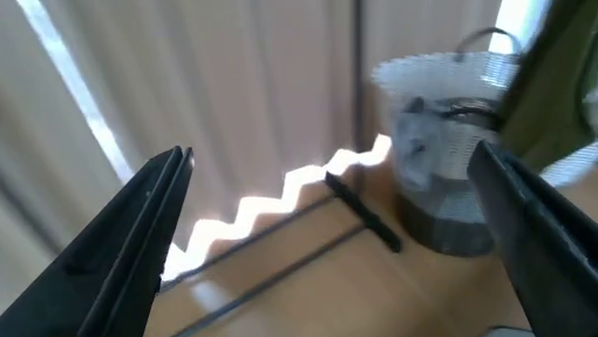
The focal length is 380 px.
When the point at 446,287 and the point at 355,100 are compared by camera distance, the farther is the point at 355,100.
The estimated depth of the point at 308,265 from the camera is 1.127 metres.
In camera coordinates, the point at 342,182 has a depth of 1.320 metres.
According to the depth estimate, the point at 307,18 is 0.988 metres from the camera.
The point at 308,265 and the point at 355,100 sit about 0.541 metres from each other.
